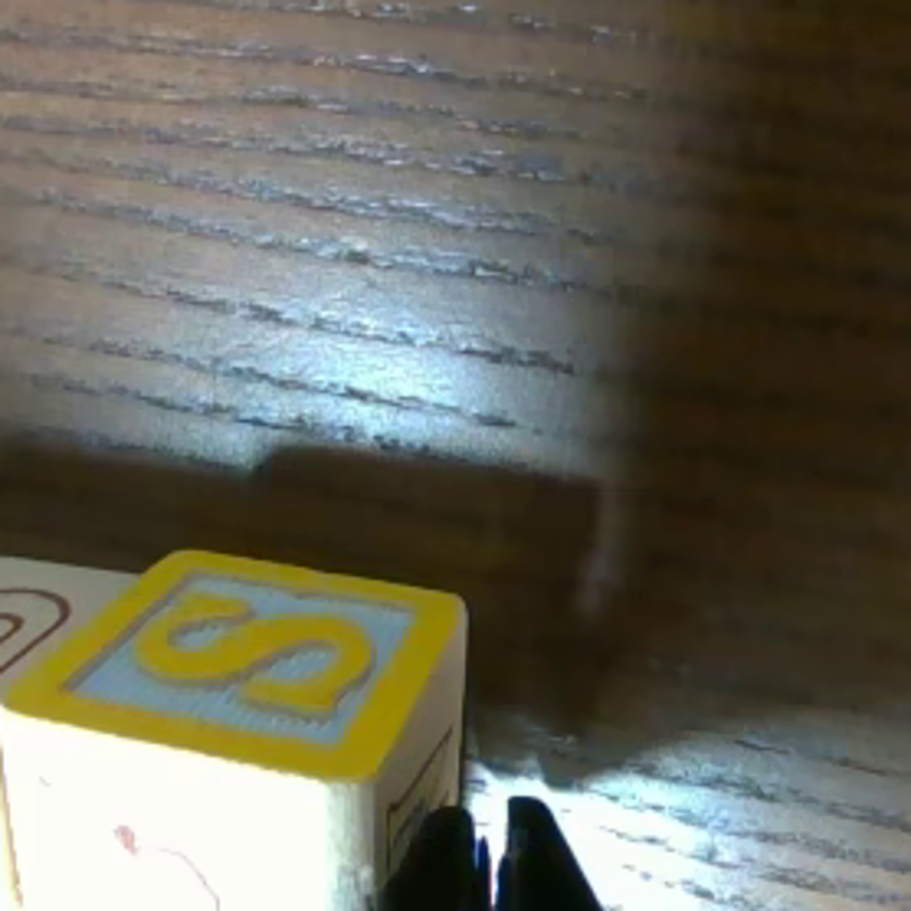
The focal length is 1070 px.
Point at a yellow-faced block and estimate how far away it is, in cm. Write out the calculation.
Location: (231, 732)
Edges: (7, 774), (404, 843)
Size in pixels = √((404 - 7)² + (843 - 774)²) = 403 px
Real size ≈ 3.0 cm
Depth = focal length · real size / size in pixels = 1070 · 3.0 / 403 = 8.0 cm
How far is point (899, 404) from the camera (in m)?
0.08
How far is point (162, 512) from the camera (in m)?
0.10
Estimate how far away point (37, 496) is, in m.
0.11
